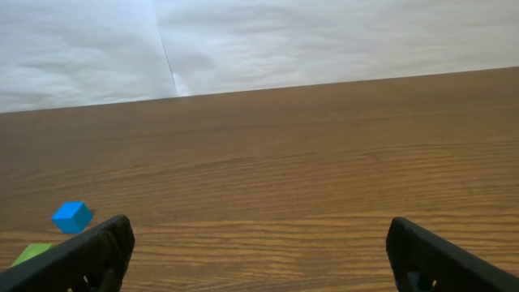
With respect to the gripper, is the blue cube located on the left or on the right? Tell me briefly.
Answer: left
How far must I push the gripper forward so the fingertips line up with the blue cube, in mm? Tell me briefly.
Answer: Around 160 millimetres to go.
